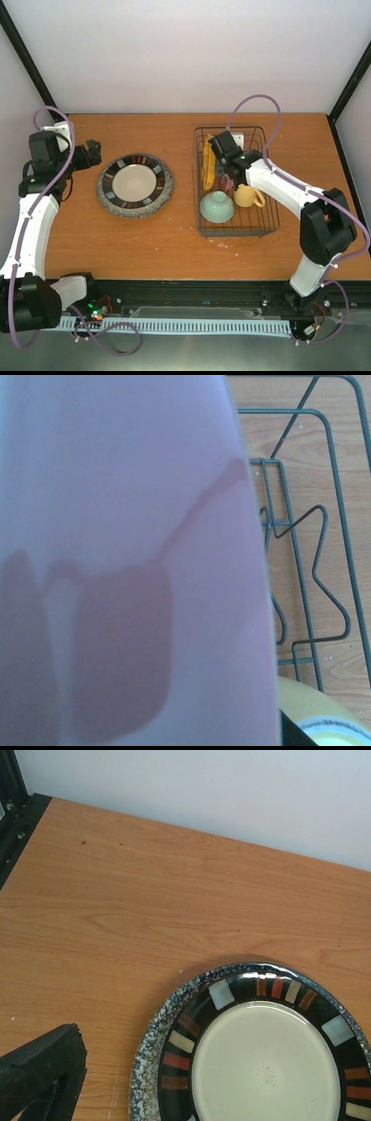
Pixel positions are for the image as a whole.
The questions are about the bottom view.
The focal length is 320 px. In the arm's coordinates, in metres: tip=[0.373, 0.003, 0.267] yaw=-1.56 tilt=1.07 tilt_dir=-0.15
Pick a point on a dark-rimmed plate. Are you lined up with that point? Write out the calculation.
Dark-rimmed plate: at (263, 1064)
Spot straight below the gripper: (161, 1110)
Offset right in the picture ≈ 0.104 m
Offset up in the picture ≈ 0.047 m
Picture right, in the arm's axes = (cos(yaw), sin(yaw)) = (cos(-1.56), sin(-1.56)) = (0.011, -1.000)
Picture up, in the arm's axes = (-sin(yaw), cos(yaw)) = (1.000, 0.011)
Move = offset right × picture right + offset up × picture up = 0.104 × (0.011, -1.000) + 0.047 × (1.000, 0.011) = (0.048, -0.103) m
New position = tip + move = (0.373, 0.003) + (0.048, -0.103) = (0.421, -0.100) m
Length of the move = √(0.048² + (-0.103)²) = 0.114 m
Lined up (within 0.02 m)? 0.114 ≥ 0.02, so no
